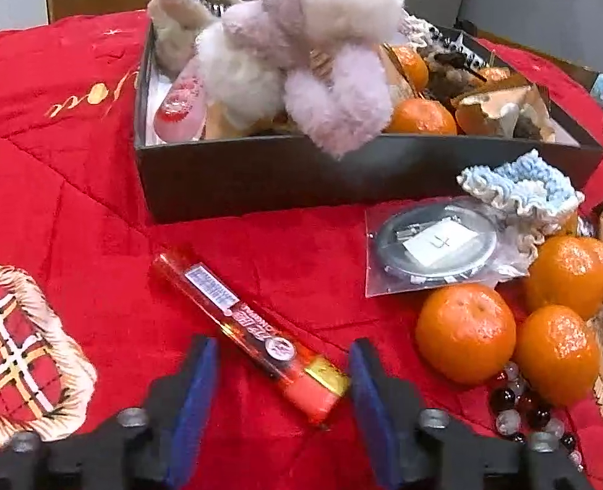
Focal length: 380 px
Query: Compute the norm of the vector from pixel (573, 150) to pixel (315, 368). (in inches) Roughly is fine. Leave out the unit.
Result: 8
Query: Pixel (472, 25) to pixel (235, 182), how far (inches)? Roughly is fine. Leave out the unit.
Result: 25
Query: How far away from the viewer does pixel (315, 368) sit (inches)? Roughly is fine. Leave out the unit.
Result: 4
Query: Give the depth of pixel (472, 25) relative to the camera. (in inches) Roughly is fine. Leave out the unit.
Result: 22
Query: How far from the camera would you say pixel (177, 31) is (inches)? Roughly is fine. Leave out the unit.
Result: 8
